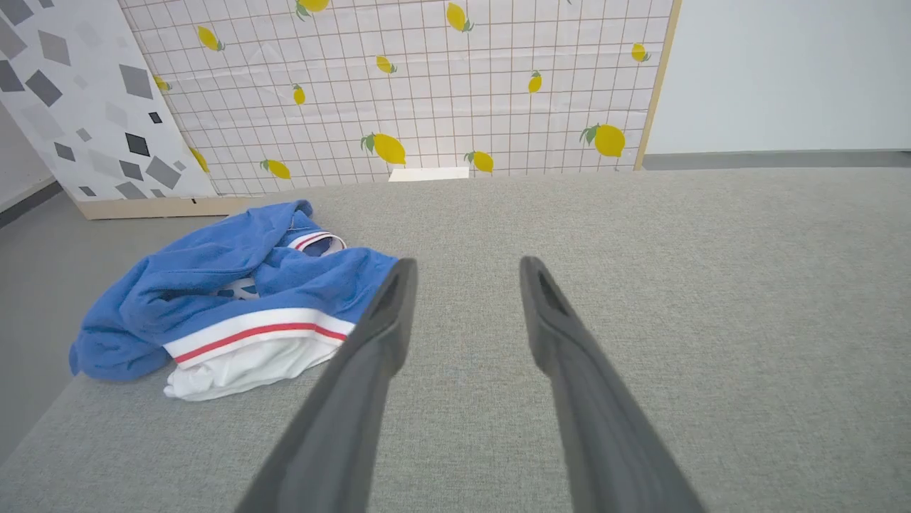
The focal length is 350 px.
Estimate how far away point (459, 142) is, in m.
0.855
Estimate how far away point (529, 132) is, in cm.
82.9
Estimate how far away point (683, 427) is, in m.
0.187
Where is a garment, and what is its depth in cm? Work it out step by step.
Position in the image: (242, 303)
Edge pixels: (84, 372), (371, 250)
Span in the image = √((371 − 84)² + (372 − 250)²) = 312 px
Physical span ≈ 22.0 cm
Distance = focal length × physical span / span in the image = 350 × 22.0 / 312 = 24.7 cm
